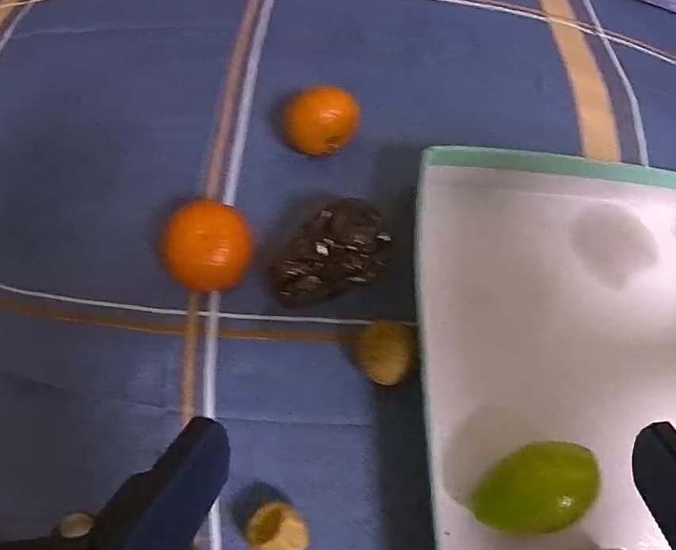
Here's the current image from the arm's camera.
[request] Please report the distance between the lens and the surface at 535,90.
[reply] The depth of the surface at 535,90 is 25.9 cm.
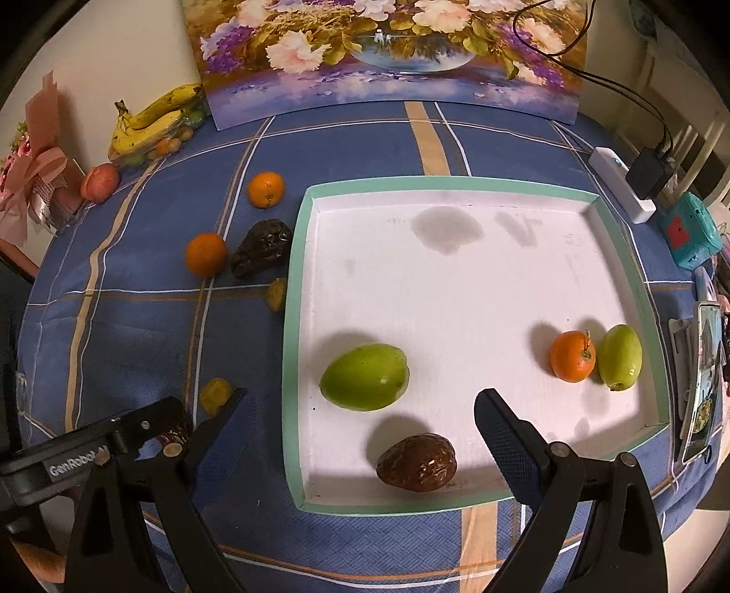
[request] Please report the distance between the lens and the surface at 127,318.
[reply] The depth of the surface at 127,318 is 21.2 cm.
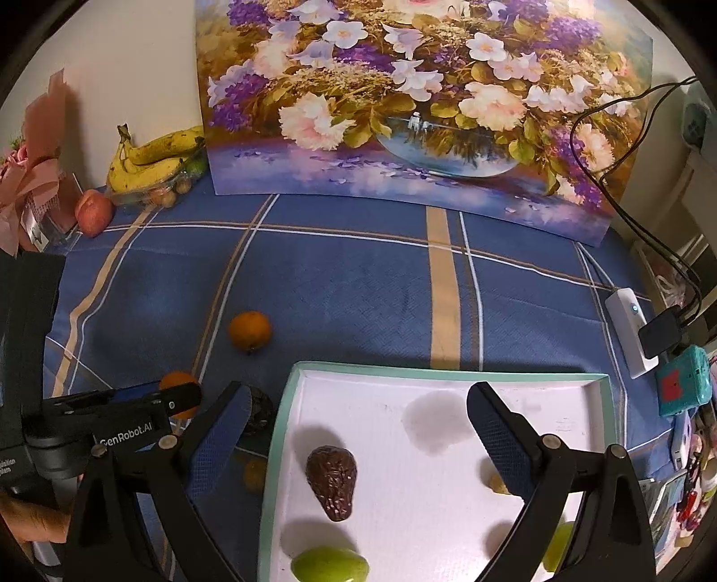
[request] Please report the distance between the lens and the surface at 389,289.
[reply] The depth of the surface at 389,289 is 24.8 cm.
